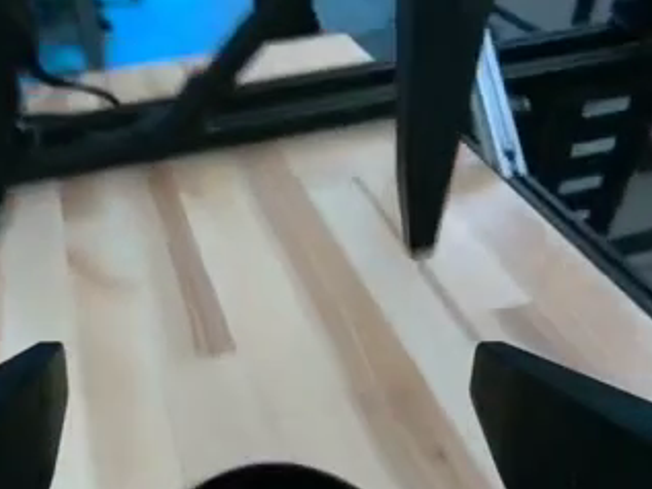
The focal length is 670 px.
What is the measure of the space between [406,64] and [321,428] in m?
0.257

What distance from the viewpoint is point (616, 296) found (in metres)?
0.441

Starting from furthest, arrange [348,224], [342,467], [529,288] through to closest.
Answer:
[348,224] > [529,288] > [342,467]

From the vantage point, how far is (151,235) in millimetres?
469

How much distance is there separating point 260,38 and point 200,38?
7.111 ft

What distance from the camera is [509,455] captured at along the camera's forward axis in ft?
0.333

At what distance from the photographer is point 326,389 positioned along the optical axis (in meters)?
0.367

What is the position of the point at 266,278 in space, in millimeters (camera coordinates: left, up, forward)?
(40, -22, 439)

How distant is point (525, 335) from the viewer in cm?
41.1

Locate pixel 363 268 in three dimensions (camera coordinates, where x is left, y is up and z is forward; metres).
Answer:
(-0.022, -0.016, 0.453)

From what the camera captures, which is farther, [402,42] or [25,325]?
[25,325]

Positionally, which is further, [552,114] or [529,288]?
[552,114]

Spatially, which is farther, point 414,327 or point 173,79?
point 173,79

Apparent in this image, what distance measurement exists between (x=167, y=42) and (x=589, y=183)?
2.128 meters

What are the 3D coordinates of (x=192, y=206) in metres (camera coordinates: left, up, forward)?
(0.103, 0.029, 0.501)

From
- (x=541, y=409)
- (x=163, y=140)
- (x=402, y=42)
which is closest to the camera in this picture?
(x=541, y=409)

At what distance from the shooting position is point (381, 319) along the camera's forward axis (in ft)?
1.362

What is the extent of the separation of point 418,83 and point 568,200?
25.45 inches

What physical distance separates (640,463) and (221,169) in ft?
1.608

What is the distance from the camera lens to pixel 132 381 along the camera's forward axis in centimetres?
36.0

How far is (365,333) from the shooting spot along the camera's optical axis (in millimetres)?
404

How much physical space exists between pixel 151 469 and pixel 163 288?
13.7cm

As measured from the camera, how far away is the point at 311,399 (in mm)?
360
